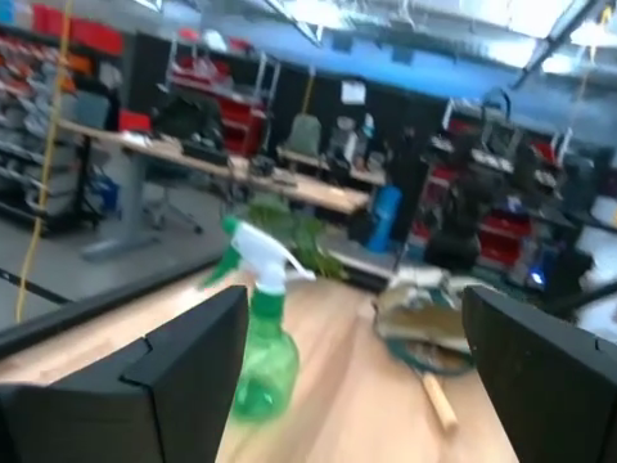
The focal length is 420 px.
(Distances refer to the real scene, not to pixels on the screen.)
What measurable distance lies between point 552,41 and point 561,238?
1.77 meters

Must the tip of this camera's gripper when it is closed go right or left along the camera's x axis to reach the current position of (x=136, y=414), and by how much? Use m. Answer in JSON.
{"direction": "left", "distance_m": 0.036}

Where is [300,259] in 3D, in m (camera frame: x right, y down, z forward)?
(-0.015, 0.052, 0.783)

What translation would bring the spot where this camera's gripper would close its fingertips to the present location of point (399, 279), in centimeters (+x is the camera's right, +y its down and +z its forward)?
(12.3, 5.2, 51.3)

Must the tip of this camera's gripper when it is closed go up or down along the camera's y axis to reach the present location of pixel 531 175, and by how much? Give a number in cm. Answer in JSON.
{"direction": "up", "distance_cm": 9.4}

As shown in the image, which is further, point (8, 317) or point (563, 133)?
point (563, 133)

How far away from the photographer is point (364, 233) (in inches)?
137.09

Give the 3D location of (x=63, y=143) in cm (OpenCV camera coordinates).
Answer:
(-157.9, -56.8, 272.0)

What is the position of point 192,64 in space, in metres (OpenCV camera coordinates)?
(-1.142, -1.637, 4.128)

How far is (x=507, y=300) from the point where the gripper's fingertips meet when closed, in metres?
0.04

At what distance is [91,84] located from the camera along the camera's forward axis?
2.50 m

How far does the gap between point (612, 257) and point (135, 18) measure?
15.657 feet

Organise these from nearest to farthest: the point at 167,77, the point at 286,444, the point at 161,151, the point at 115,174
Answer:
the point at 286,444, the point at 161,151, the point at 115,174, the point at 167,77

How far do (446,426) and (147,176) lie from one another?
125.21 inches

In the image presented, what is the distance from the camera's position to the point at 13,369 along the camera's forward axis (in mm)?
363

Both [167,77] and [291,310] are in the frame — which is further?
[167,77]

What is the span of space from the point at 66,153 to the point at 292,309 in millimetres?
2716

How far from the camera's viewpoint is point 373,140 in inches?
159.77

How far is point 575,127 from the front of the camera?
3.81 m

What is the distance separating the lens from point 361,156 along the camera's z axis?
13.253 ft

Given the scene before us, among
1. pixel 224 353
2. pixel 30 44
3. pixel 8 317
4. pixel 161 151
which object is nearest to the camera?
pixel 224 353

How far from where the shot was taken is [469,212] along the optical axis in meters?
0.63

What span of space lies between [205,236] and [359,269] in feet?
9.87

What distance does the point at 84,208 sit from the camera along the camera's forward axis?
306.7cm

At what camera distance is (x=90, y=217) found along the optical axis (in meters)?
3.14

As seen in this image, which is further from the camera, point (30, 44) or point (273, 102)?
point (273, 102)

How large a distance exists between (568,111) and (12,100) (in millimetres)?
4579
